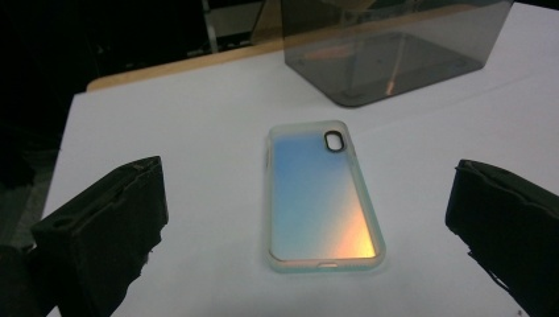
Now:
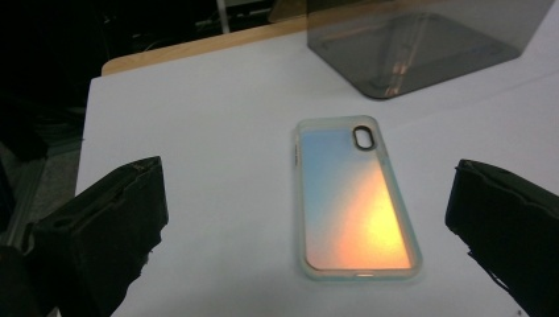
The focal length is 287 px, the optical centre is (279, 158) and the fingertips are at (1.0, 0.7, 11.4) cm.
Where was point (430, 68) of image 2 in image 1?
[399, 79]
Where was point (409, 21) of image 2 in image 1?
[380, 40]
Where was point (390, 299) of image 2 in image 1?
[354, 287]
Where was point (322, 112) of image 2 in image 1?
[295, 120]
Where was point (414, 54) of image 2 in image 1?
[384, 68]
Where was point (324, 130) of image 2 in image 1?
[297, 134]
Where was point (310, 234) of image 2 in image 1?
[276, 228]
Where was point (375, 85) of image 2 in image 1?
[347, 94]
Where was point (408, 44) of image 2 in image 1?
[378, 59]
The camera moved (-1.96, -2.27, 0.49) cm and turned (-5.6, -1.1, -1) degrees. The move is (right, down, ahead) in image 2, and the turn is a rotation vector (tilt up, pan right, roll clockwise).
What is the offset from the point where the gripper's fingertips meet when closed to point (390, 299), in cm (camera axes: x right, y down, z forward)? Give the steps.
In image 1: (354, 287)
Lens distortion: small
Corrected for the turn = (354, 287) rotated by (5.6, 1.1, 1) degrees = (355, 256)
Shift in y = 256 - 299 = -43 px
Pixels from centre = 256 - 158 = 98 px
Depth = (focal length * move down - pixels from centre * move ahead) / shift = (287 * (-2.27) - 98 * 0.49) / (-43) = (-651.49 - 48.02) / (-43) = -699.51 / (-43) = 16.3 cm
Right of the camera = (x - centre x) * depth / focal length = (390 - 279) * 16.3 / 287 = 6.3 cm
Down from the camera = (y - centre y) * depth / focal length = (299 - 158) * 16.3 / 287 = 8.0 cm
From the fingertips = (right, down, depth) - fingertips = (6.3, 8.0, 16.3) - (1.0, 0.7, 11.4) = (5.3, 7.3, 4.9) cm
Would the fingertips close on that exact spot? no
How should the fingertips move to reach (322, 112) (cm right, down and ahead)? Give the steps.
In image 1: (295, 120)
Lens distortion: small
Corrected for the turn = (295, 120) rotated by (5.6, 1.1, 1) degrees = (302, 91)
Shift in y = 91 - 112 = -21 px
Pixels from centre = 91 - 158 = -67 px
Depth = (focal length * move down - pixels from centre * move ahead) / shift = (287 * (-2.27) - (-67) * 0.49) / (-21) = (-651.49 - (-32.83)) / (-21) = -618.66 / (-21) = 29.5 cm
Right of the camera = (x - centre x) * depth / focal length = (322 - 279) * 29.5 / 287 = 4.4 cm
Down from the camera = (y - centre y) * depth / focal length = (112 - 158) * 29.5 / 287 = -4.7 cm
From the fingertips = (right, down, depth) - fingertips = (4.4, -4.7, 29.5) - (1.0, 0.7, 11.4) = (3.4, -5.4, 18.1) cm
Would the fingertips close on that exact spot? no
